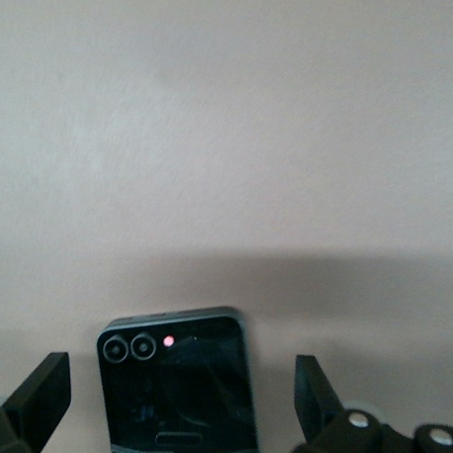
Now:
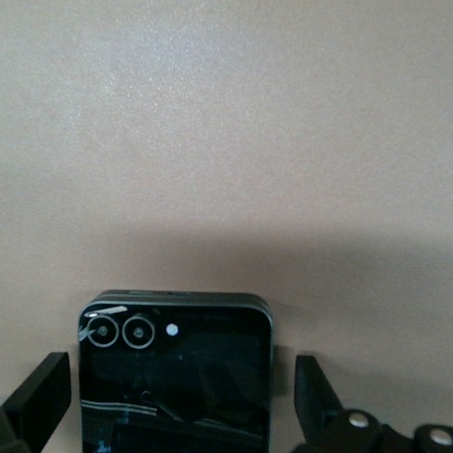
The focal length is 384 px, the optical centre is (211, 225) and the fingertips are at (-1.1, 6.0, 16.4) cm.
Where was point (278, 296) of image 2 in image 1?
[257, 303]
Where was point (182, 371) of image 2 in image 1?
[180, 372]
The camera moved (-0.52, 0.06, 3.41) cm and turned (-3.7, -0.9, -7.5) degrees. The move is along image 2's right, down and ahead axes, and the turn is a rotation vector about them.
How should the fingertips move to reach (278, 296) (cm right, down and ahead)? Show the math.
In image 1: (257, 303)
Lens distortion: small
With the camera's turn undone = (257, 303) rotated by (3.7, 0.9, 7.5) degrees = (254, 283)
Parallax in x = 254 - 278 = -24 px
Pixels from centre = 254 - 211 = 43 px
Depth = (focal length * move right - pixels from centre * move ahead) / parallax = (384 * (-0.52) - 43 * 3.41) / (-24) = (-199.68 - 146.63) / (-24) = -346.31 / (-24) = 14.4 cm
Right of the camera = (x - centre x) * depth / focal length = (278 - 211) * 14.4 / 384 = 2.5 cm
Down from the camera = (y - centre y) * depth / focal length = (296 - 225) * 14.4 / 384 = 2.7 cm
Offset = (right, down, depth) - fingertips = (2.5, 2.7, 14.4) - (-1.1, 6.0, 16.4) = (3.6, -3.3, -2.0) cm
Between the fingers? no
